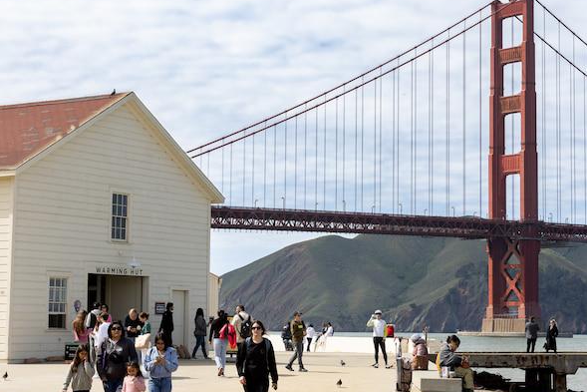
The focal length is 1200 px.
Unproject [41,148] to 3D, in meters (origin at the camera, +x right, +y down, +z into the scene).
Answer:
(-6.23, -1.18, 29.79)

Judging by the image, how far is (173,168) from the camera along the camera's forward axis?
33559 mm

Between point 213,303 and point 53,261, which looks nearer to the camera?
point 53,261

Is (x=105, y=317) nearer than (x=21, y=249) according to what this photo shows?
Yes

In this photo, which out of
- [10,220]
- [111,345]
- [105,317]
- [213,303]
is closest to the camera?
[111,345]

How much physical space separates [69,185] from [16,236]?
219cm

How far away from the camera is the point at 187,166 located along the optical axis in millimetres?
33804

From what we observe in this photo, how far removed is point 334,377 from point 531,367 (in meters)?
13.1

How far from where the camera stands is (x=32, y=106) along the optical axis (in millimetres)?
33505

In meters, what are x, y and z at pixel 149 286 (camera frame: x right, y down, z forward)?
(-3.86, 2.44, 32.34)

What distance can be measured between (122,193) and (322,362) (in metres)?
7.15

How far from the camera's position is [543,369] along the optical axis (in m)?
39.1

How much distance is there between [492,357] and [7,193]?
1507 centimetres

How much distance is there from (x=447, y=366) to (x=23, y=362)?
12.9 metres

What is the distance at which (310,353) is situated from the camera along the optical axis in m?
41.0

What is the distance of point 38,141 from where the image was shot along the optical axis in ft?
100

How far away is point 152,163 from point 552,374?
622 inches

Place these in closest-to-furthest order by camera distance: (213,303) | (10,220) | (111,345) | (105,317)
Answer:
(111,345) < (105,317) < (10,220) < (213,303)

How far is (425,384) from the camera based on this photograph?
17448 mm

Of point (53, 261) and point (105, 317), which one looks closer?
point (105, 317)

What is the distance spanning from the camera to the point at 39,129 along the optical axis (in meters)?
31.5

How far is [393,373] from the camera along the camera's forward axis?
27103 mm

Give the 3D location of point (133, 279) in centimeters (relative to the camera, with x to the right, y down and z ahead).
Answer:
(-435, 227, 3257)
